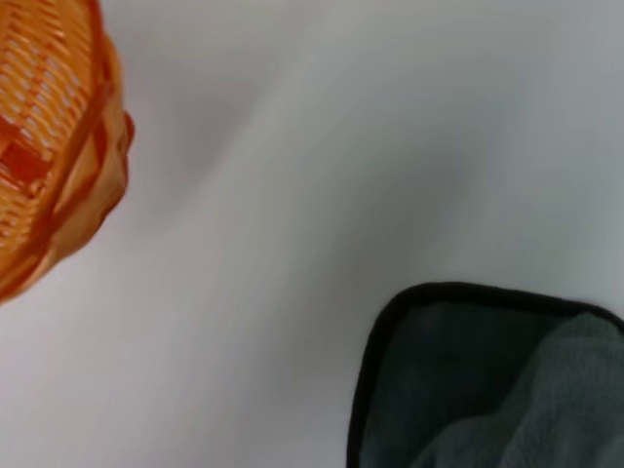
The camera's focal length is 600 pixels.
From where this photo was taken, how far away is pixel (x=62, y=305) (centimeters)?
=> ~28.5 centimeters
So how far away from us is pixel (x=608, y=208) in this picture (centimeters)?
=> ~26.0 centimeters
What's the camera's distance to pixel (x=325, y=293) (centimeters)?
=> ~27.0 centimeters
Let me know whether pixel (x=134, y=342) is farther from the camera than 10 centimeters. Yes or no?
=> Yes
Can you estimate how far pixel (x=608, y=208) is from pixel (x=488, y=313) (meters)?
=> ~0.069 meters
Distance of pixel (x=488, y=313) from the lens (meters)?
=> ~0.254 meters
